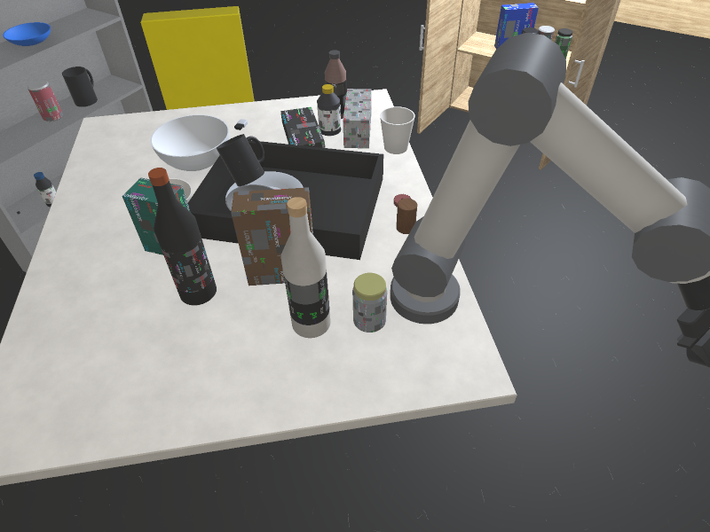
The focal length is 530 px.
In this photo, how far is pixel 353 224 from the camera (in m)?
1.237

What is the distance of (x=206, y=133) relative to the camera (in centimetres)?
146.3

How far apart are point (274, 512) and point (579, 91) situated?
6.762 ft

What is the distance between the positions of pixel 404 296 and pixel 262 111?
2.840ft

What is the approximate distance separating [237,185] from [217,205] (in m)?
0.067

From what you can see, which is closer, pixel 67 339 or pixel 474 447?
pixel 67 339

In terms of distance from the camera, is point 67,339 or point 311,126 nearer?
point 67,339

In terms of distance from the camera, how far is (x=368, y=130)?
1.420 meters

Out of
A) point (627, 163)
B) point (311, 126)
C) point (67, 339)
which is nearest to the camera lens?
point (627, 163)

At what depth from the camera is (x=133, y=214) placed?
3.634ft

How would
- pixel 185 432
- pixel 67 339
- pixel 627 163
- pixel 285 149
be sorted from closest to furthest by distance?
1. pixel 627 163
2. pixel 185 432
3. pixel 67 339
4. pixel 285 149

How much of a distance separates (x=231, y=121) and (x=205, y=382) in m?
0.898

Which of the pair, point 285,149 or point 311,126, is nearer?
point 285,149

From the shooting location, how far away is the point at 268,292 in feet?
3.607

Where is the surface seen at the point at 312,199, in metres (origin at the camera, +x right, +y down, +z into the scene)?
(-0.104, -0.165, 1.306)

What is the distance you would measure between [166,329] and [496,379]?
63.3 cm

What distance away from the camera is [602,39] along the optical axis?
222.1 centimetres

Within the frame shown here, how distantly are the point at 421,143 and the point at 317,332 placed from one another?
179.3cm

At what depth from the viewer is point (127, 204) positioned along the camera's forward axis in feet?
3.579

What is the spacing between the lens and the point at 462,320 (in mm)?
1040

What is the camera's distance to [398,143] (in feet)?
4.619

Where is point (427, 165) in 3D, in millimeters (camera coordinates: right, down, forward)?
(337, -469, 2469)

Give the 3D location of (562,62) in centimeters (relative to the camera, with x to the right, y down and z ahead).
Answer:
(27.5, -27.0, 70.3)
